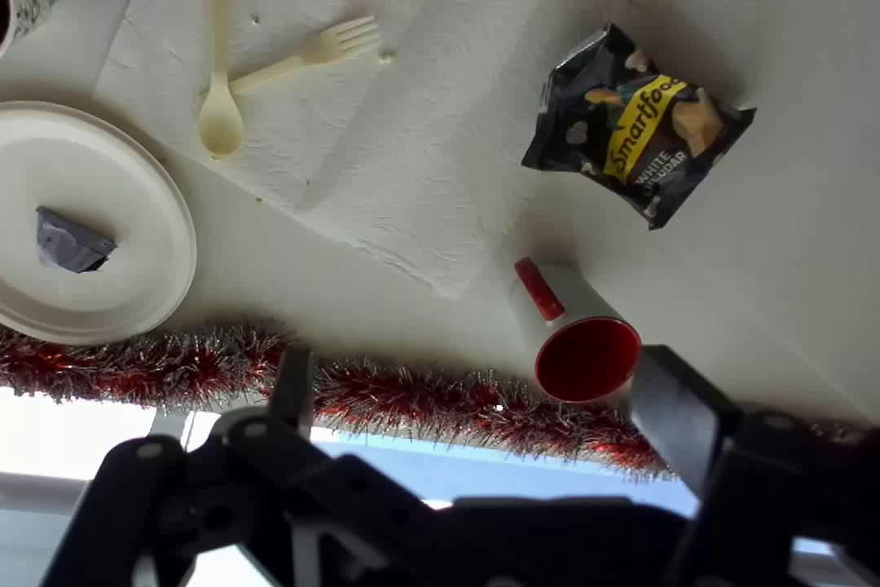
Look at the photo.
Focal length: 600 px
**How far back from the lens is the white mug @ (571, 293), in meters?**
Somewhere near 0.508 meters.

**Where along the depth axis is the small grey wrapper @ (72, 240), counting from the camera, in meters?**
Depth: 0.514 meters.

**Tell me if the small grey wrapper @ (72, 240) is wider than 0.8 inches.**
Yes

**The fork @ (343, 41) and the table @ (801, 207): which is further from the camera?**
Farther: the table

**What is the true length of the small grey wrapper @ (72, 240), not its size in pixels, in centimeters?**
It's about 6.6 centimeters long.

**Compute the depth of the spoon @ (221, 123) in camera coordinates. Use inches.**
Its depth is about 19.0 inches.

